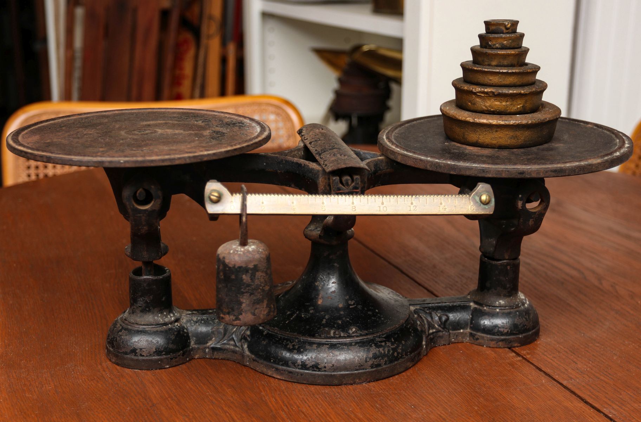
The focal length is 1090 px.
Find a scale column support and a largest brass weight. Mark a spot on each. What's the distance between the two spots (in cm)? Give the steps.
Scale column support: pixel (505, 263), depth ≈ 94.8 cm
Largest brass weight: pixel (499, 126), depth ≈ 87.8 cm
Offset across the image ≈ 11.5 cm
Depth offset = 94.8 - 87.8 = 7.0 cm
Distance = √(offset across the image² + depth offset²) = √(11.5² + 7.0²) = 13.5 cm
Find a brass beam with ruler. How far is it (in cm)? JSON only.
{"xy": [348, 203], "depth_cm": 84.0}
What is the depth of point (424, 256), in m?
1.164
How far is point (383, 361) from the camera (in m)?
0.897
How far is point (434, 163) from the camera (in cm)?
85.7
